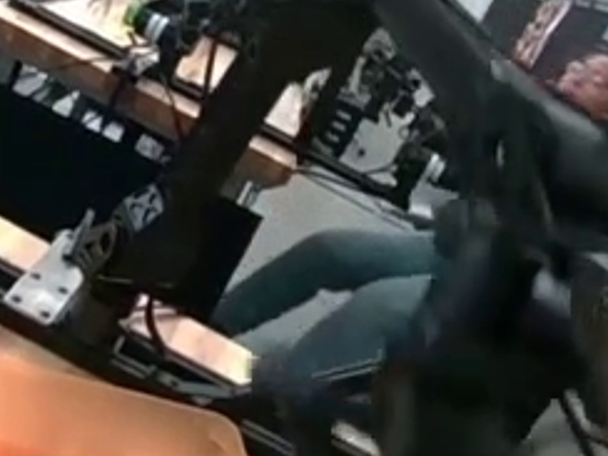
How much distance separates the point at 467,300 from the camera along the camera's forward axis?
1.375 ft

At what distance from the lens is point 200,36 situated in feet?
5.910

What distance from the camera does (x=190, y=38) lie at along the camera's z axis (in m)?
1.779

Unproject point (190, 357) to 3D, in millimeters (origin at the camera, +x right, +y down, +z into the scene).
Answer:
(-116, 129, 819)

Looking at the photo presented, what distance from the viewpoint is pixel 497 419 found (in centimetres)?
40.6

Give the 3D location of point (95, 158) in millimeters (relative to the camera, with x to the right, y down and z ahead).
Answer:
(-449, -150, 1700)

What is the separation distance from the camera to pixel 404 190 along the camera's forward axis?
6.312 ft

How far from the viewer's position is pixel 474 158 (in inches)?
17.05

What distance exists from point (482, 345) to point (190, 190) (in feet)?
1.103

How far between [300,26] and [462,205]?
23.3 centimetres

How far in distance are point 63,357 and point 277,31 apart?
0.364m

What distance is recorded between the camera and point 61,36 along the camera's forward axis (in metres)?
1.770

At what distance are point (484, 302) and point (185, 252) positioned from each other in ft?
1.159

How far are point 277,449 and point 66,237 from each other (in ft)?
1.082

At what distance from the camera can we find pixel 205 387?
76.9 centimetres

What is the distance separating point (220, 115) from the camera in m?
0.652

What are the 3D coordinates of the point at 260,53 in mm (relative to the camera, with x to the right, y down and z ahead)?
(-35, -136, 619)

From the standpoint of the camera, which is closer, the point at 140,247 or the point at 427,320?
the point at 427,320

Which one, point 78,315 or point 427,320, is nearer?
point 427,320

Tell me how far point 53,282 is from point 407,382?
476 millimetres
